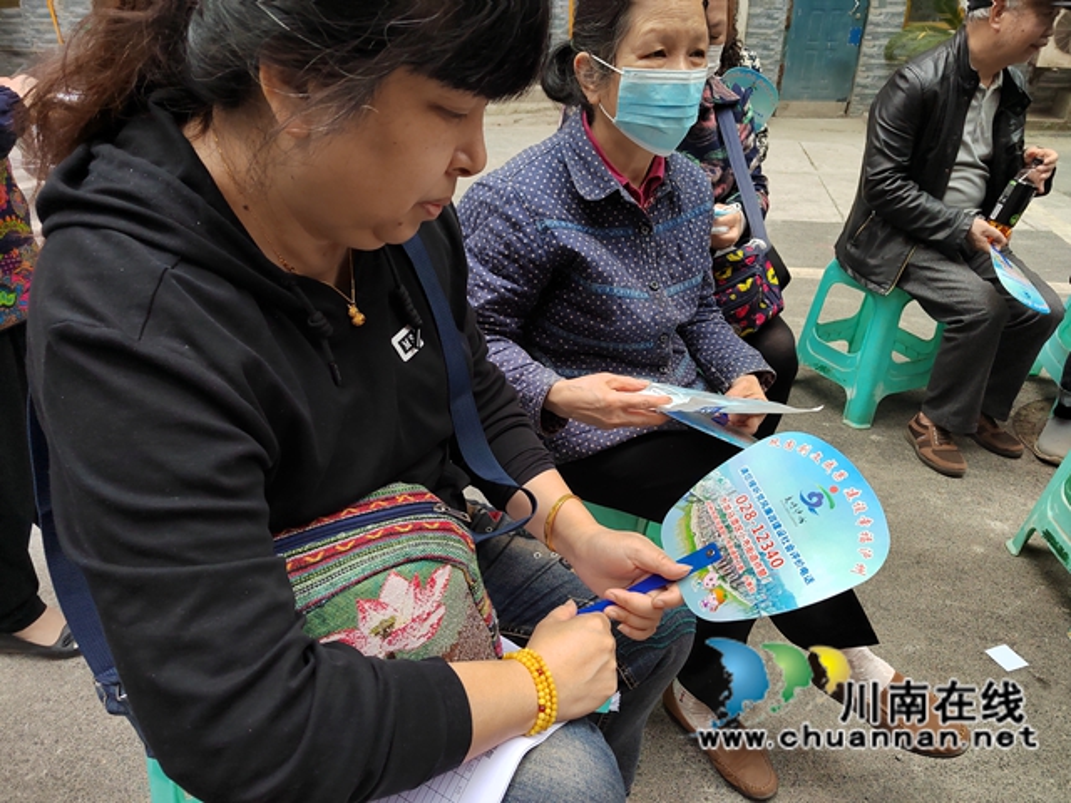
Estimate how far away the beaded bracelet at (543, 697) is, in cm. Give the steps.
Opposite edges: (521, 647), (545, 731)
Physical span ≈ 7.4 cm
Span in pixels = √((545 - 521)² + (731 - 647)²) = 87 px
Focal length ≈ 710 px
Depth = focal length · physical span / span in pixels = 710 · 7.4 / 87 = 60.4 cm
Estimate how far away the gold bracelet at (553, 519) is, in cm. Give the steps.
Opposite edges: (571, 491), (547, 548)
Physical span ≈ 6.6 cm
Span in pixels = √((571 - 547)² + (548 - 491)²) = 62 px
Depth = focal length · physical span / span in pixels = 710 · 6.6 / 62 = 75.6 cm
